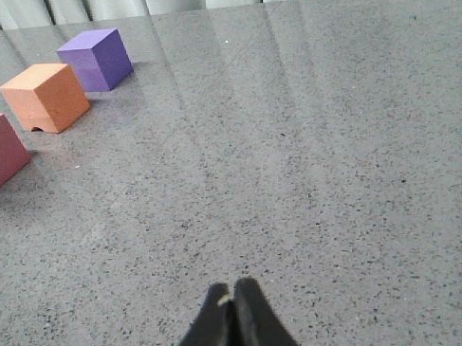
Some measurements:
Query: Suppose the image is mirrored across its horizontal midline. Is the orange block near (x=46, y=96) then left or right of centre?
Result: left
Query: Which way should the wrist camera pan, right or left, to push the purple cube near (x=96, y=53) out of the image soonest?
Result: right
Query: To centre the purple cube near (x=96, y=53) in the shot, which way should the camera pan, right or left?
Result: left
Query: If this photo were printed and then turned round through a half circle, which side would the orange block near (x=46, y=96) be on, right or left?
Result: right
